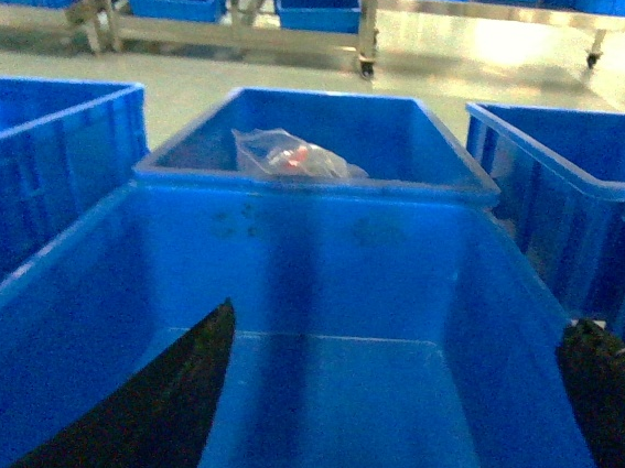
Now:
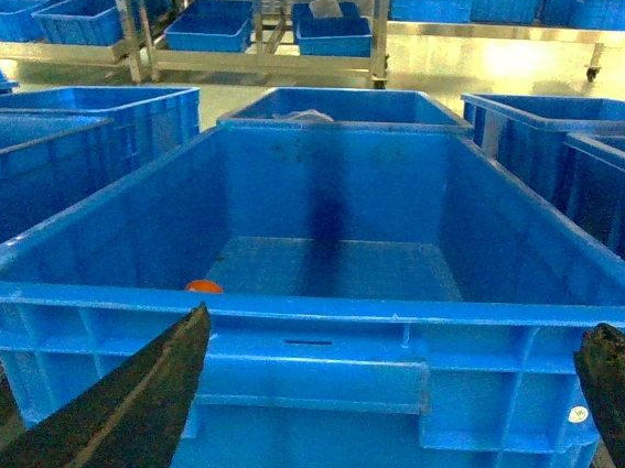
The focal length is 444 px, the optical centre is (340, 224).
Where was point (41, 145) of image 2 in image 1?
out of view
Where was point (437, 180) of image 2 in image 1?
[445, 264]
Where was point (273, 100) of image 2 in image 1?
[234, 108]
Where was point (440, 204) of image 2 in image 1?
[447, 295]
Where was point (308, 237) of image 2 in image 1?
[265, 330]
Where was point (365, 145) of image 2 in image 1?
[346, 217]
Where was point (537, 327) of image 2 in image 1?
out of view
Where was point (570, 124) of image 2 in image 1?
out of view
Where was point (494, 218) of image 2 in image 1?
[556, 421]
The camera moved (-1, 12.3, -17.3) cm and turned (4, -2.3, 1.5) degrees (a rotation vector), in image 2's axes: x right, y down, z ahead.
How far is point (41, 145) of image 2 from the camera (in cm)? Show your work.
Same point in image 1: out of view, so can't triangulate
Depth by eye ≈ 46.6 cm
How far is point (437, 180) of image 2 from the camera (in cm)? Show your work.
Same point in image 1: (445, 264)
Lens distortion: small
Corrected for the turn = (445, 264) rotated by (-4, 2.3, -1.5) degrees = (466, 293)
Parallax in y = 293 - 180 = 113 px
Pixels from centre = 293 - 224 = 69 px
Depth = (focal length * move down - pixels from centre * move ahead) / parallax = (444 * 12.3 - 69 * (-17.3)) / 113 = (5461.2 - (-1193.7)) / 113 = 6654.9 / 113 = 58.9 cm
